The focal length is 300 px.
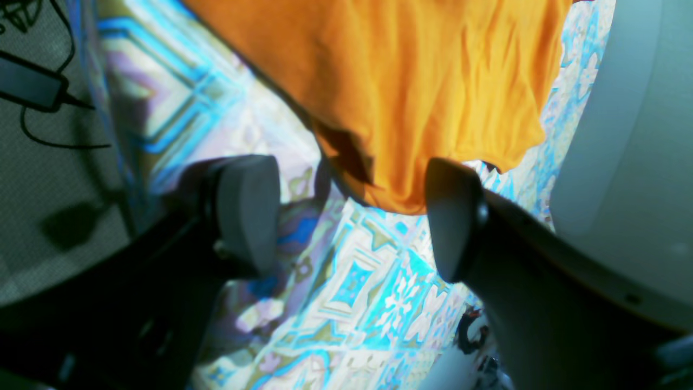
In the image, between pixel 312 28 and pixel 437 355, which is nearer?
pixel 312 28

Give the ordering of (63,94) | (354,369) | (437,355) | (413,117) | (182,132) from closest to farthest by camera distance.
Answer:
(182,132), (413,117), (354,369), (437,355), (63,94)

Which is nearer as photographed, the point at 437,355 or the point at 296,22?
the point at 296,22

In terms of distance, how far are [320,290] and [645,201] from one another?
2.539 ft

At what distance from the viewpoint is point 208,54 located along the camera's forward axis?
0.286 ft

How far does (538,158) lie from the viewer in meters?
0.468

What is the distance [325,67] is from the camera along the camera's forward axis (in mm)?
104

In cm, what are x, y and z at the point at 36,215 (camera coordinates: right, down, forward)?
(-65.4, 4.1, 61.8)

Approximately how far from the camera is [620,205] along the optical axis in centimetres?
63.4

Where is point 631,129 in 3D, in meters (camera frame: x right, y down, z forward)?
(0.575, -0.133, 0.587)

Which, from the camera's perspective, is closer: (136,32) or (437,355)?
(136,32)

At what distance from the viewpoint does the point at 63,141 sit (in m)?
0.616

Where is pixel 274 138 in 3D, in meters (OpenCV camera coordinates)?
(-0.027, -0.022, 0.112)

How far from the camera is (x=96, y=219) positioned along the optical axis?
69.9 centimetres

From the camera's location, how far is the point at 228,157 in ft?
0.334

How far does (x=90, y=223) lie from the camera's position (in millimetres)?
692

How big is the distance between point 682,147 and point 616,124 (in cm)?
11.3

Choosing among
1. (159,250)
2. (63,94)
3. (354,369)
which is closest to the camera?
(159,250)

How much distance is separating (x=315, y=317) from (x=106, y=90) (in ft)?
0.470

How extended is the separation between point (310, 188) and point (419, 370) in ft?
1.185

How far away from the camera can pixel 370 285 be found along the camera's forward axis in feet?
0.686

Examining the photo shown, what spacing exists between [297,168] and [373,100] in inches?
1.67

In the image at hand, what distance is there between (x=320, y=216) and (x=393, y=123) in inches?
2.49
